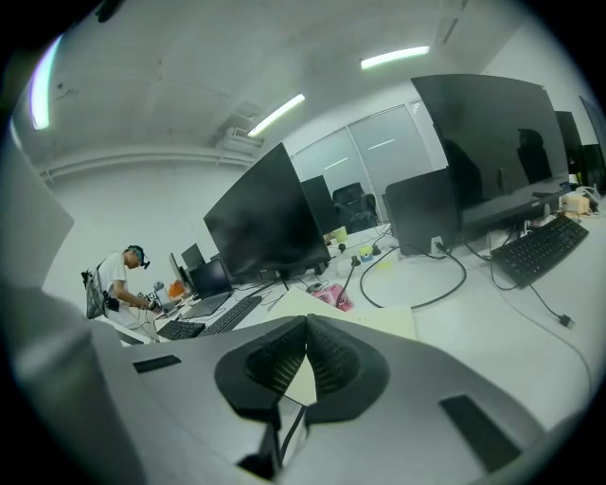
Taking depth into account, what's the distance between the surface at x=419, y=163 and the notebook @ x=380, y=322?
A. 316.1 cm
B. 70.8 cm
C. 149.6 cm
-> A.
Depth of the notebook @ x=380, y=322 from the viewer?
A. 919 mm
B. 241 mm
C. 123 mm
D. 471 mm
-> B.
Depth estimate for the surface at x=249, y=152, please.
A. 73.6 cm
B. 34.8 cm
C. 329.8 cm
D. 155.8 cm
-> C.
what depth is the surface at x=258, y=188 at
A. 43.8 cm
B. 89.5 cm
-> A.
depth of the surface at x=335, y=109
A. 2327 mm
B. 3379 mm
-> A.
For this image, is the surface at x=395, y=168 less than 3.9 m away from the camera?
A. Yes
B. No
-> A.
